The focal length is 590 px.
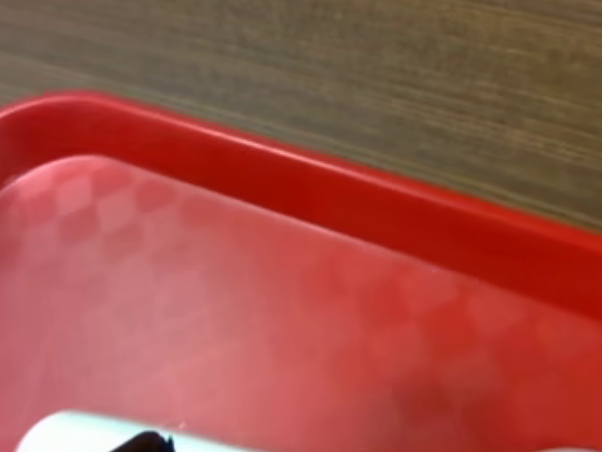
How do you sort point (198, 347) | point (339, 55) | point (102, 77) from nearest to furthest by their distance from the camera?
point (198, 347) → point (339, 55) → point (102, 77)

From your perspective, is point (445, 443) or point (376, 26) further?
point (376, 26)

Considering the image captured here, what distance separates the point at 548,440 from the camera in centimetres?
12.0

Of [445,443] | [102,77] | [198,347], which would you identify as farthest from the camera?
[102,77]

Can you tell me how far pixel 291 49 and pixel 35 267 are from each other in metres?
0.103

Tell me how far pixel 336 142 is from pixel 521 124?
54 millimetres

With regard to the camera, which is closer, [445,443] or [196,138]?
[445,443]

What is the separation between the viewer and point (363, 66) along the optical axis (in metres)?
0.188

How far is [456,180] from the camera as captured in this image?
0.523ft

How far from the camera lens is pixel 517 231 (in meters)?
0.130

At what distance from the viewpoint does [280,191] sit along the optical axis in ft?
0.533

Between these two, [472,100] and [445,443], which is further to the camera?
[472,100]

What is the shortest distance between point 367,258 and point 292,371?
0.112ft

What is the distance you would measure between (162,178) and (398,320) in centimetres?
8.5

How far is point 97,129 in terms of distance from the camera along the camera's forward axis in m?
0.188

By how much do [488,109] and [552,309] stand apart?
0.213 ft

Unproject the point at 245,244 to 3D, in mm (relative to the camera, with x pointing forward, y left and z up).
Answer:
(165, 14, -5)

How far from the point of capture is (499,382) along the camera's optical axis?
0.129m

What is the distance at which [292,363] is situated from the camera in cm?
14.5

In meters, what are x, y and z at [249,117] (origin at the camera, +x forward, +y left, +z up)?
(0.190, 0.015, 0.034)

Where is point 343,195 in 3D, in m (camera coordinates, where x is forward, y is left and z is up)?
(0.152, -0.011, 0.008)

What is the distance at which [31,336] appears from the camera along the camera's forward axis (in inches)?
6.72

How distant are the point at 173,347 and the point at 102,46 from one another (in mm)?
124
